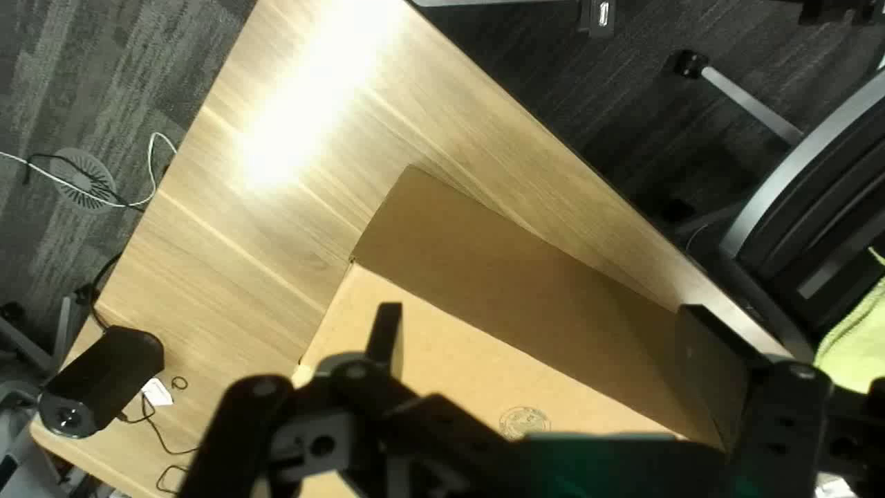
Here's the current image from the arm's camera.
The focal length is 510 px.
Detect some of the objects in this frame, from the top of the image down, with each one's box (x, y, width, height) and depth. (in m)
1. black office chair: [674, 51, 211, 310], 0.785 m
2. brown cardboard box: [295, 168, 425, 277], 0.484 m
3. yellow-green cloth: [814, 279, 71, 115], 0.430 m
4. black cylindrical speaker: [38, 326, 126, 113], 0.783 m
5. black cable: [117, 376, 81, 80], 1.017 m

